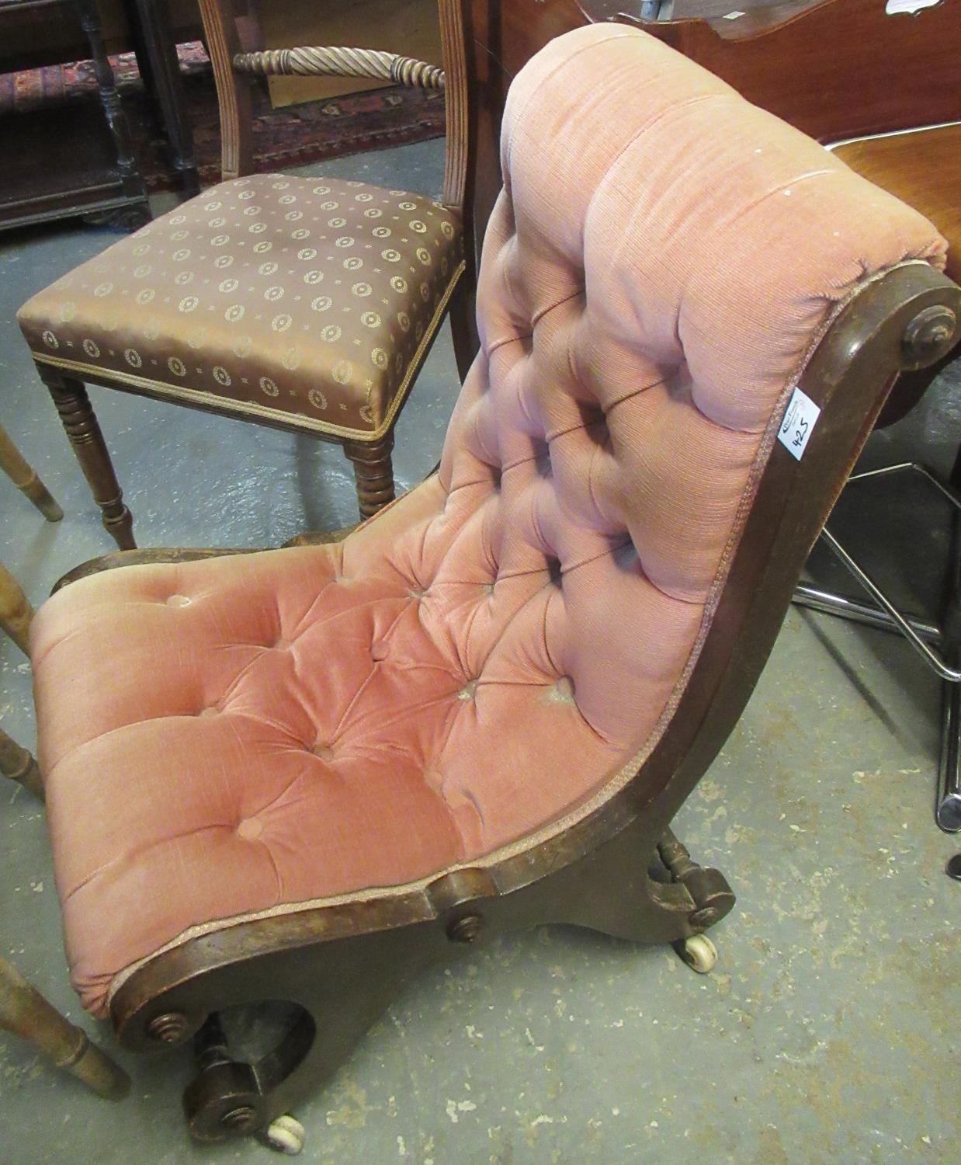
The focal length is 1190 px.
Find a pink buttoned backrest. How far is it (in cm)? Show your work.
Position in the image: (636, 356)
Opposite edges: (584, 718), (700, 71)
Size in the image = √((700 − 584)² + (718 − 71)²) = 657 px
Physical size ≈ 48.2 cm
Depth = focal length × physical size ÷ size in the image = 1190 × 48.2 ÷ 657 = 87.3 cm
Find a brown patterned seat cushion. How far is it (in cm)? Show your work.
Position in the image: (263, 300)
Opposite edges: (22, 328), (456, 279)
Size in the image = √((456 − 22)² + (328 − 279)²) = 437 px
Physical size ≈ 50.1 cm
Depth = focal length × physical size ÷ size in the image = 1190 × 50.1 ÷ 437 = 136.4 cm
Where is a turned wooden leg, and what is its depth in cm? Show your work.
Position in the image: (91, 452)
Opposite edges: (49, 366), (130, 547)
Size in the image = √((130 − 49)² + (547 − 366)²) = 198 px
Physical size ≈ 24.9 cm
Depth = focal length × physical size ÷ size in the image = 1190 × 24.9 ÷ 198 = 149.7 cm
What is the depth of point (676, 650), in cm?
90.9
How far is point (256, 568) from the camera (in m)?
1.177
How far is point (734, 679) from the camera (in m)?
0.887
